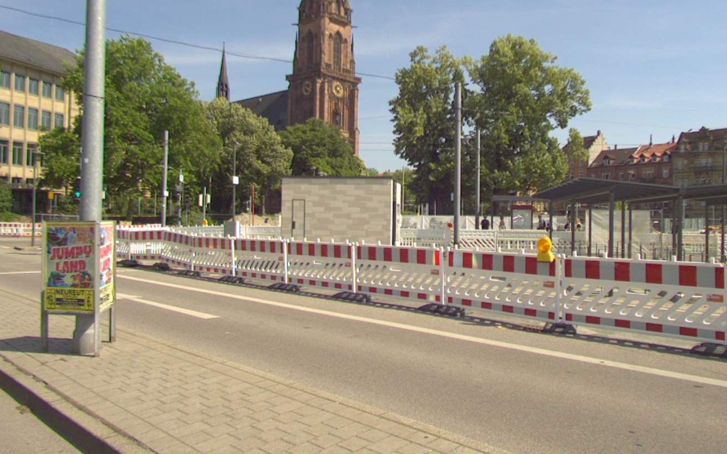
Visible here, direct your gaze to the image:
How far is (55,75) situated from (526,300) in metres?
77.1

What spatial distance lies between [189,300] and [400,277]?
7.80 metres

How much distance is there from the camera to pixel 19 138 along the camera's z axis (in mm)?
69492

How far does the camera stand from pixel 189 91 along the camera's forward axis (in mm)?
63391

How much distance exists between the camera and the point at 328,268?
719 inches

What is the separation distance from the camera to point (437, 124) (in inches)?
2203

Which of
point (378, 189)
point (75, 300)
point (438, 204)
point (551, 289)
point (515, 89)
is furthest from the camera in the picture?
point (438, 204)

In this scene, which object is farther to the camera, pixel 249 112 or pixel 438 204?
pixel 249 112

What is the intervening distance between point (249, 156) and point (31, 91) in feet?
93.0

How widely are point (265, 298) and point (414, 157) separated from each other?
49.4 meters

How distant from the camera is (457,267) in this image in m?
9.14

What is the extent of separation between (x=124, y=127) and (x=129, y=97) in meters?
3.28

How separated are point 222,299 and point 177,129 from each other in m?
53.7

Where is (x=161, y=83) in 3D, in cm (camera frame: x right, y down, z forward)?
(-2138, -1482, 5977)

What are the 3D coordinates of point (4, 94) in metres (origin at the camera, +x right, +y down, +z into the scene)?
(-42.21, -15.19, 67.57)

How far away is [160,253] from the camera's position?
56.4 ft

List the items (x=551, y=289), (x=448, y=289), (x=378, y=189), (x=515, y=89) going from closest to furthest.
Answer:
(x=448, y=289) < (x=551, y=289) < (x=378, y=189) < (x=515, y=89)

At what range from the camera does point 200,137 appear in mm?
63019

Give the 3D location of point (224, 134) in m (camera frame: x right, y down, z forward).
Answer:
(-17.38, -11.29, 70.39)

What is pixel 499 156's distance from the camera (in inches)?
2236

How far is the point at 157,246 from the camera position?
1735 cm

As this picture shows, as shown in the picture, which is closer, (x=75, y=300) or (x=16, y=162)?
(x=75, y=300)

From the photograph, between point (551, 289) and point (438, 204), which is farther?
point (438, 204)
